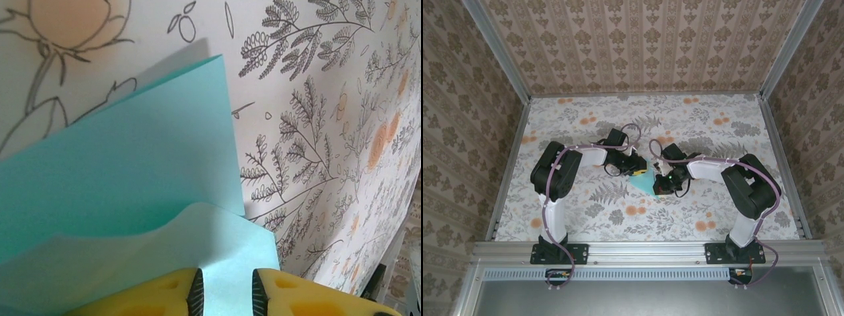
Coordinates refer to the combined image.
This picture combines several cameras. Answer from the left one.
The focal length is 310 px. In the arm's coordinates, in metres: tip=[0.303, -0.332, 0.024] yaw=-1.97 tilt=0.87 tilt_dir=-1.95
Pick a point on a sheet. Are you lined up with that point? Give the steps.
Sheet: at (123, 176)
Going straight down, the gripper lands at: (210, 271)
Gap right in the picture ≈ -0.023 m
Gap up in the picture ≈ 0.042 m
Picture right, in the arm's axes = (cos(yaw), sin(yaw)) = (cos(-1.97), sin(-1.97)) = (-0.389, -0.921)
Picture up, in the arm's axes = (-sin(yaw), cos(yaw)) = (0.921, -0.389)
Move = gap right * picture right + gap up * picture up = -0.023 * (-0.389, -0.921) + 0.042 * (0.921, -0.389) = (0.048, 0.005) m
New position = tip + move = (0.303, -0.332) + (0.048, 0.005) = (0.351, -0.327) m
Length of the move = sqrt(0.048^2 + 0.005^2) = 0.048 m
Lined up (within 0.02 m)? 0.048 >= 0.02, so no
